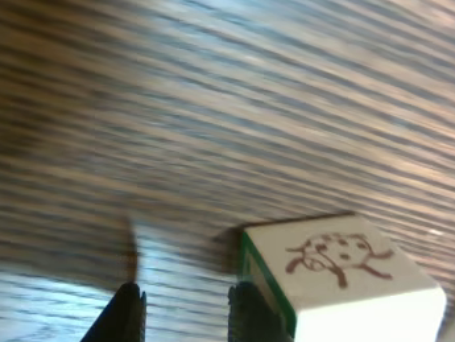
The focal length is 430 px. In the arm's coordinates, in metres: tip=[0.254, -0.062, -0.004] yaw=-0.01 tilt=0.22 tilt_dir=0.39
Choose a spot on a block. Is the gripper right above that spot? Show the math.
Block: at (351, 293)
Where the gripper would land: (170, 283)
Gap right in the picture ≈ 0.031 m
Gap up in the picture ≈ 0.012 m (measured parallel to the ground, though from here the point appears below the landing spot)
Picture right, in the arm's axes = (cos(yaw), sin(yaw)) = (cos(-0.01), sin(-0.01)) = (1.000, -0.010)
Picture up, in the arm's axes = (-sin(yaw), cos(yaw)) = (0.010, 1.000)
Move = gap right × picture right + gap up × picture up = 0.031 × (1.000, -0.010) + 0.012 × (0.010, 1.000) = (0.031, 0.012) m
Target = tip + move = (0.254, -0.062) + (0.031, 0.012) = (0.285, -0.050) m
Length of the move = √(0.031² + 0.012²) = 0.033 m
Lined up (within 0.02 m)? 0.033 ≥ 0.02, so no
